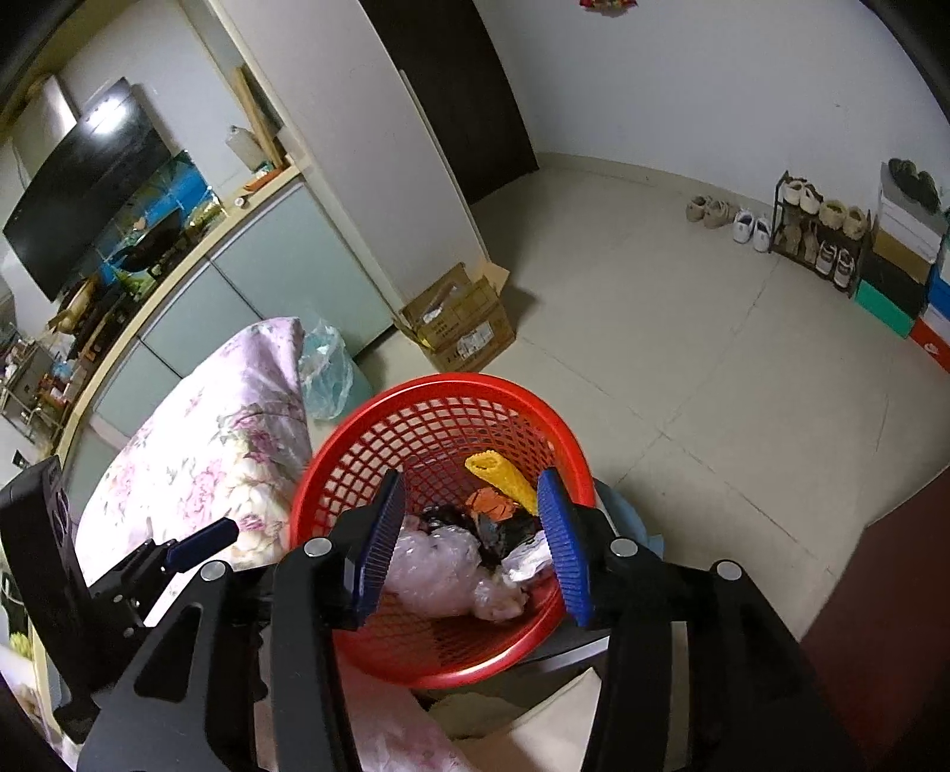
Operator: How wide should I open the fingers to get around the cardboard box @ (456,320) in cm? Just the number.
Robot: 29.8
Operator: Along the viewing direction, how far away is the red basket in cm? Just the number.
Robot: 29.1
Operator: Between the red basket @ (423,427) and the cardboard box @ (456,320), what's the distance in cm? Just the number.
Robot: 75.2
